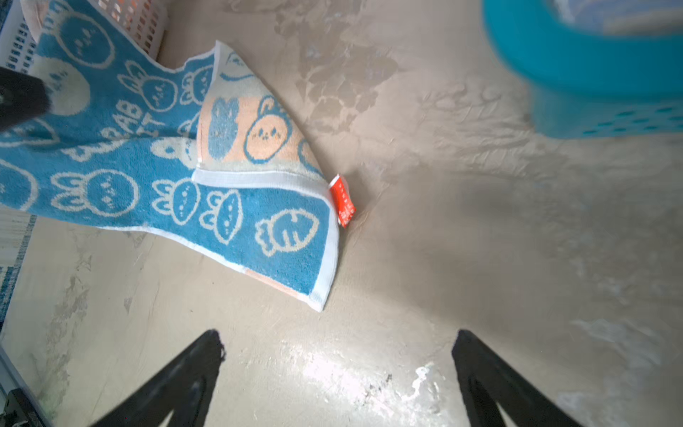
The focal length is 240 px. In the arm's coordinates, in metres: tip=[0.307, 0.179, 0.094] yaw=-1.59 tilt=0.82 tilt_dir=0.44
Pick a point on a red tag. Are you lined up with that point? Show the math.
Red tag: pixel (338, 185)
Going straight down, the gripper lands at: (384, 316)
Error right in the picture ~ -0.026 m
Error up in the picture ~ 0.086 m
Picture right, in the arm's axes = (cos(yaw), sin(yaw)) = (cos(-1.59), sin(-1.59)) = (-0.019, -1.000)
Picture up, in the arm's axes = (-sin(yaw), cos(yaw)) = (1.000, -0.019)
Move = error right * picture right + error up * picture up = -0.026 * (-0.019, -1.000) + 0.086 * (1.000, -0.019) = (0.086, 0.024) m
Target = tip + move = (0.307, 0.179) + (0.086, 0.024) = (0.393, 0.203) m
Length of the move = sqrt(0.086**2 + 0.024**2) = 0.089 m
Lined up (within 0.02 m)? 0.089 >= 0.02, so no
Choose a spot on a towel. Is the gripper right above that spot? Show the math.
Towel: pixel (98, 163)
Going straight down, the gripper lands at: (384, 316)
Error right in the picture ~ -0.288 m
Error up in the picture ~ 0.137 m
Picture right, in the arm's axes = (cos(yaw), sin(yaw)) = (cos(-1.59), sin(-1.59)) = (-0.019, -1.000)
Picture up, in the arm's axes = (-sin(yaw), cos(yaw)) = (1.000, -0.019)
Move = error right * picture right + error up * picture up = -0.288 * (-0.019, -1.000) + 0.137 * (1.000, -0.019) = (0.142, 0.285) m
Target = tip + move = (0.307, 0.179) + (0.142, 0.285) = (0.449, 0.464) m
Length of the move = sqrt(0.142**2 + 0.285**2) = 0.318 m
Lined up (within 0.02 m)? 0.318 >= 0.02, so no
